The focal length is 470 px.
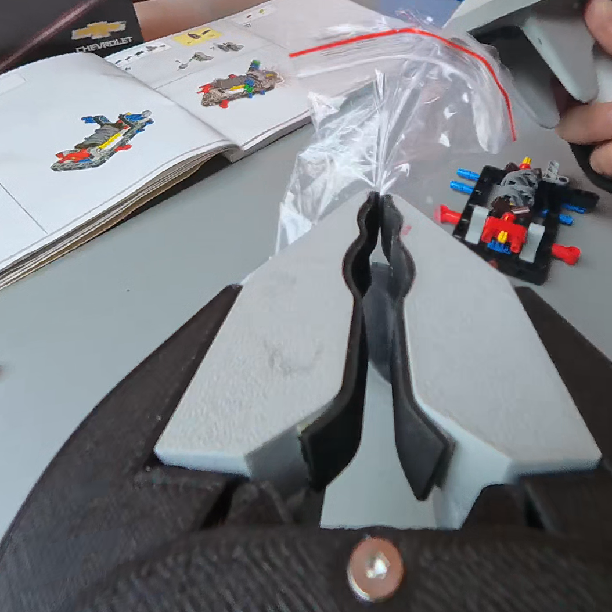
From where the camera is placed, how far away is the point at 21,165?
32.5cm

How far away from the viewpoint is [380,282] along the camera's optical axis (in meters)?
0.153

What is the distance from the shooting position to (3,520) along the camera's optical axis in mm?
205

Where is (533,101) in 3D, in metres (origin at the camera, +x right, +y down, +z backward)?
(0.107, -0.096, -0.195)

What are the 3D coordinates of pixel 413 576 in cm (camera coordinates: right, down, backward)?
(1.2, 2.8, -5.3)

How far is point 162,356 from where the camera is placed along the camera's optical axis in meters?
0.086

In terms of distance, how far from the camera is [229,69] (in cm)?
39.3

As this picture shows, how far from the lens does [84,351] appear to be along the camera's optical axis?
0.245 metres

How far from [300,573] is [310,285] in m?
0.053

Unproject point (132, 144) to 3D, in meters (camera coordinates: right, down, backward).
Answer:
(-0.113, -0.111, -0.326)

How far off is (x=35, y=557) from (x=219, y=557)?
0.075 ft

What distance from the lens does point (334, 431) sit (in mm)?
74

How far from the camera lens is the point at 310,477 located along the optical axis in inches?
3.02

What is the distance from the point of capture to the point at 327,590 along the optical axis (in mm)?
53
